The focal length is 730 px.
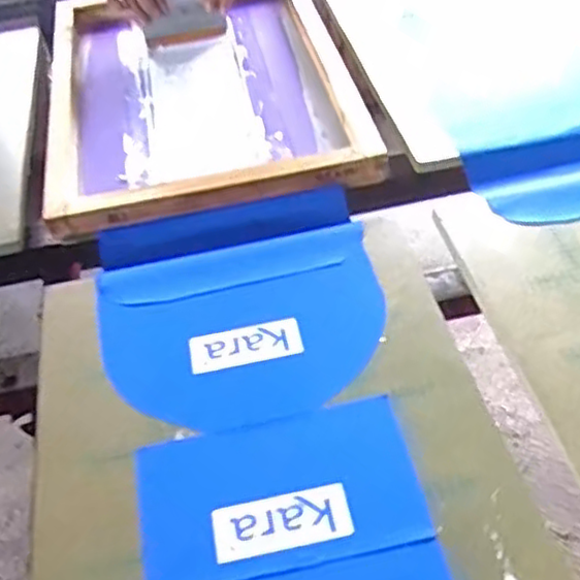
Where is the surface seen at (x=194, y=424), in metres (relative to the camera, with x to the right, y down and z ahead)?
(-0.097, 0.137, 0.747)

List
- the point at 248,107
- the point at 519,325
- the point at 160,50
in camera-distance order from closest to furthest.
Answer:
the point at 519,325 → the point at 248,107 → the point at 160,50

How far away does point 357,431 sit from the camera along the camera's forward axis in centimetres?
72.7

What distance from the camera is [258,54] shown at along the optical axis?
130.2 centimetres

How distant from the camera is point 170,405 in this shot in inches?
29.93

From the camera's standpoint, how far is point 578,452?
679mm

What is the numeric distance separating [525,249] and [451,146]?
0.262m

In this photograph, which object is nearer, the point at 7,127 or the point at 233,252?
the point at 233,252

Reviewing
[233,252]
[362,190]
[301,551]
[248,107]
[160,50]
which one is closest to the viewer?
[301,551]

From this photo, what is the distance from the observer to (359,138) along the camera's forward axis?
3.451ft

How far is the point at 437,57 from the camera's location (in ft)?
4.257

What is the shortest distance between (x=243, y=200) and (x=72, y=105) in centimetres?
39.7

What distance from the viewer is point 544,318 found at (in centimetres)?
79.7

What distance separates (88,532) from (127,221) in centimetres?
44.7

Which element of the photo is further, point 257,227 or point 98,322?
point 257,227

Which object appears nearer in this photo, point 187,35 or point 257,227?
point 257,227

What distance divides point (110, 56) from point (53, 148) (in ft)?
1.036

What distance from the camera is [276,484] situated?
69.0 centimetres

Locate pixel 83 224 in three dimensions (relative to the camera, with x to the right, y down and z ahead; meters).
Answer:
(-0.275, -0.087, 0.971)

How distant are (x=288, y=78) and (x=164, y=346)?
609mm

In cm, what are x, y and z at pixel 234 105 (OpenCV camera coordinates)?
(-8.9, -29.7, 118.1)

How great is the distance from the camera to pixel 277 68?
126.4 cm
